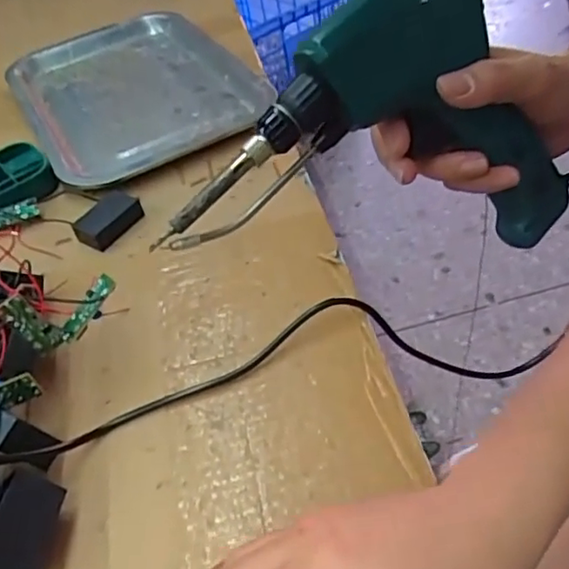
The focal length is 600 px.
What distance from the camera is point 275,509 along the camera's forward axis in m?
0.313

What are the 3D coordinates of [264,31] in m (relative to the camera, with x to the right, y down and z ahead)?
(-0.061, -0.750, 1.747)

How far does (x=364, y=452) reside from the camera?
32.8 cm

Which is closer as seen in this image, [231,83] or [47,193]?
[47,193]

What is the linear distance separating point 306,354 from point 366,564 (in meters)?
0.164

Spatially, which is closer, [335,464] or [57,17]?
[335,464]

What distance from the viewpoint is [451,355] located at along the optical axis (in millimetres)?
1326

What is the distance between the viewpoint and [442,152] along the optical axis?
0.300m

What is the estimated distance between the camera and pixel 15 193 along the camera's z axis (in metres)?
0.503

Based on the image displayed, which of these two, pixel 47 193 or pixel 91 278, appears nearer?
pixel 91 278

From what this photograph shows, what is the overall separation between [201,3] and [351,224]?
0.849 meters

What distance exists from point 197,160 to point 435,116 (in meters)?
0.280

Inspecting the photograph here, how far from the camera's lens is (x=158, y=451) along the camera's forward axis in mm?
344

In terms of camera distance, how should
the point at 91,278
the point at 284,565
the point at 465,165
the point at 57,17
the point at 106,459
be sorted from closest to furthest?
the point at 284,565
the point at 465,165
the point at 106,459
the point at 91,278
the point at 57,17

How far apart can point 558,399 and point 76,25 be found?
974mm

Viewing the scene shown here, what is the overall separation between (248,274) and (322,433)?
13.5cm

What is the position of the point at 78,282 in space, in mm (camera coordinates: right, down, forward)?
(-149, -2, 440)

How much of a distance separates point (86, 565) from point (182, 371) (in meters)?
0.116

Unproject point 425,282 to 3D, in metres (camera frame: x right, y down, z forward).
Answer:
(0.350, -0.006, 1.498)

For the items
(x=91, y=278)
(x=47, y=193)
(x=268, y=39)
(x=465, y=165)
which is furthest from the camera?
(x=268, y=39)

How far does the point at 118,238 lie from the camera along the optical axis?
18.47 inches

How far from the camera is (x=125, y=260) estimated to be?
45.4 centimetres

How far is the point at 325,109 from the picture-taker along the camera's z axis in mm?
260
